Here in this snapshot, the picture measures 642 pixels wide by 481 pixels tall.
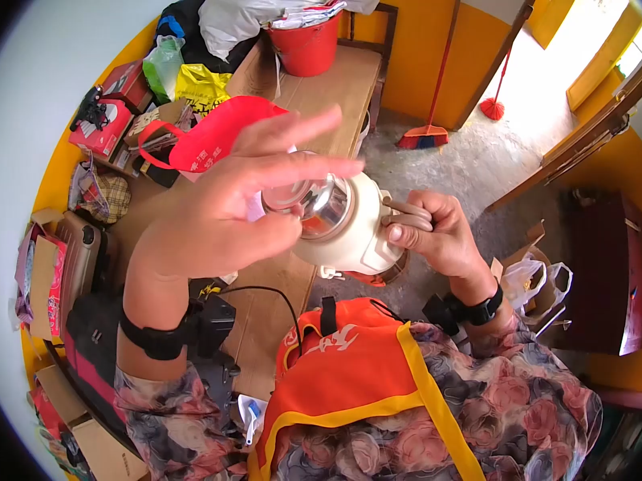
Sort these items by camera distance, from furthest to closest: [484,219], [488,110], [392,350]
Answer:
[488,110] > [484,219] > [392,350]

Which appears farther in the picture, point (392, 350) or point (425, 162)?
point (425, 162)

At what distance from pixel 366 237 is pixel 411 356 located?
0.433 feet

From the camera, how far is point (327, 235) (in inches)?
8.31

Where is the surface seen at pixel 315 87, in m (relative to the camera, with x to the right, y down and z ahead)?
(-0.035, -0.697, 0.970)

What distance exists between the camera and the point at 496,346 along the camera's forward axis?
0.236 m

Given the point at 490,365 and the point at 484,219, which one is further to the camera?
the point at 484,219

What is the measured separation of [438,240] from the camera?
7.91 inches

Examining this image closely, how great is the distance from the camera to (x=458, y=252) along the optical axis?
203 mm

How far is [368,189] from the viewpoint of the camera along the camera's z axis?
216 millimetres

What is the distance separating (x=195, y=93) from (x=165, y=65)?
0.219 m

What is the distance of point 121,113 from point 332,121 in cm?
107.2

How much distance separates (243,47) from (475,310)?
1.197m

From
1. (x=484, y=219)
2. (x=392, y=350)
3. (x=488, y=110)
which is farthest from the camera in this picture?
(x=488, y=110)

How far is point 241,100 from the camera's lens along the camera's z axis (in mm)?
528

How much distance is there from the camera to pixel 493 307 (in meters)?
0.237

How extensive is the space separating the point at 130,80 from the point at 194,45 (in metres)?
0.325

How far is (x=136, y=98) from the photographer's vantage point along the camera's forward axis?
727 millimetres

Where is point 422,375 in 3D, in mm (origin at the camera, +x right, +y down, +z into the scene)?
(92, 127, 191)

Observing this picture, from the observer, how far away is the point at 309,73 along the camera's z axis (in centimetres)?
96.3

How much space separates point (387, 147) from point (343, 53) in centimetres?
63.9

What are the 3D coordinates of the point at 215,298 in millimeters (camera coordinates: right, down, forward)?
(-97, 53, 207)
